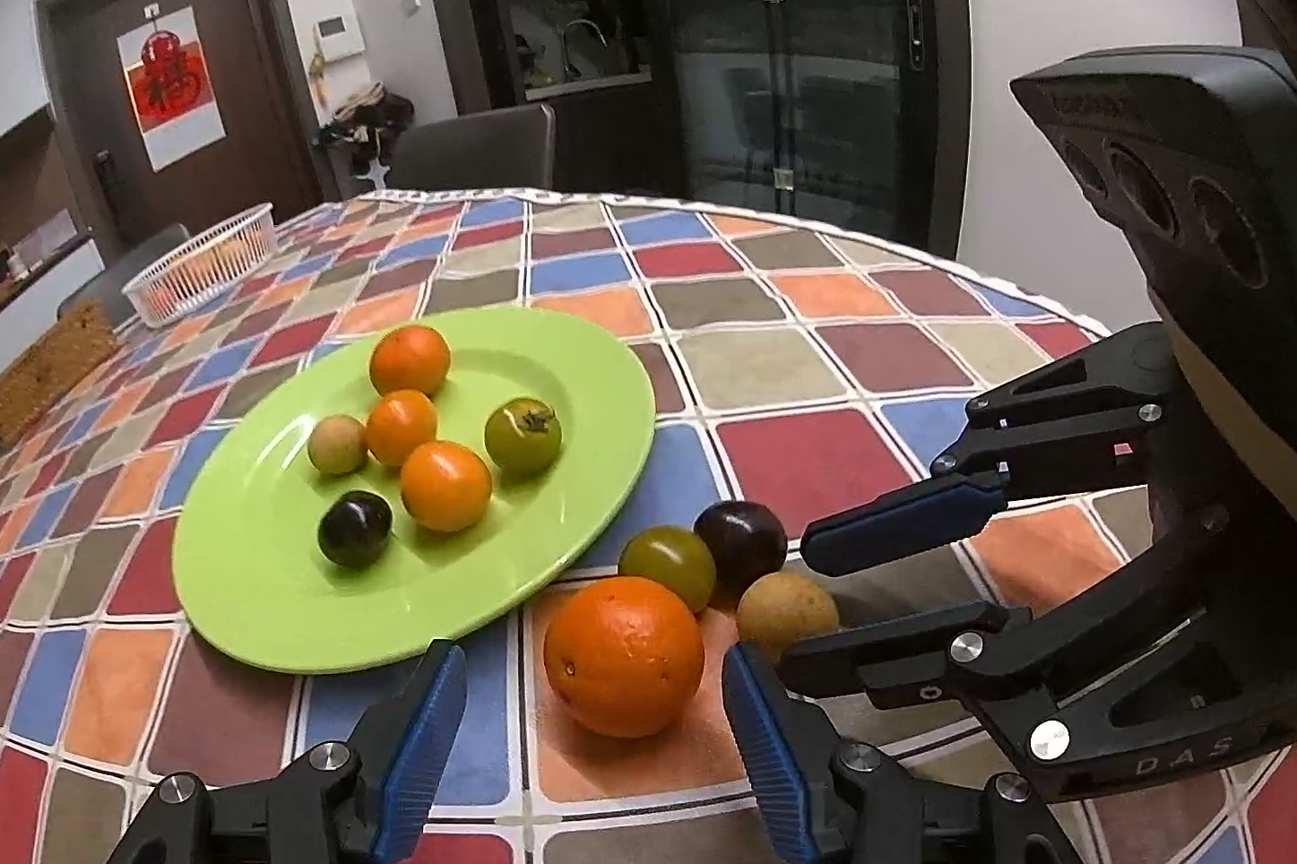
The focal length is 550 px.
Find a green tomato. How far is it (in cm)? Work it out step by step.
Location: (670, 565)
Edge pixels: (629, 540), (715, 584)
Size in the image = √((715 - 629)² + (584 - 540)²) = 97 px
True size ≈ 2.7 cm
Depth = focal length × true size / size in the image = 550 × 2.7 / 97 = 15.3 cm
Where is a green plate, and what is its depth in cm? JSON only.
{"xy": [259, 582], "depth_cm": 17.8}
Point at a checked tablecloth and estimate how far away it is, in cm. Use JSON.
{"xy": [779, 332], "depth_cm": 27.0}
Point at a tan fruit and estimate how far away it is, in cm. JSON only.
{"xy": [786, 613], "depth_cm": 13.2}
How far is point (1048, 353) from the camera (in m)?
0.238
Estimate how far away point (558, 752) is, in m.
0.137
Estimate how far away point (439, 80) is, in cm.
142.5
